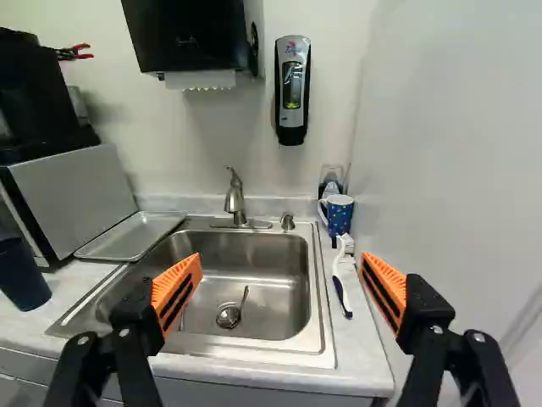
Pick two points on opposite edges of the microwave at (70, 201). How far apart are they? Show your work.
Actual size ≈ 29.1 cm
Endpoints: (51, 155), (87, 242)
Apparent size = √((87 − 51)² + (242 − 155)²) = 94 px
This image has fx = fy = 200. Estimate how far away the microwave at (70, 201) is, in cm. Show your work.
Distance from the camera = focal length × actual size ÷ apparent size = 200 × 29.1 ÷ 94 = 61.9 cm
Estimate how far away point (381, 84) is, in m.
0.467
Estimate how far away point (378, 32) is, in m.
0.498
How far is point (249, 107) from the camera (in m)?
0.735
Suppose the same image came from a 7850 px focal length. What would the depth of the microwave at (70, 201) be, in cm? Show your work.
Distance from the camera = focal length × actual size ÷ apparent size = 7850 × 29.1 ÷ 94 = 2430.2 cm
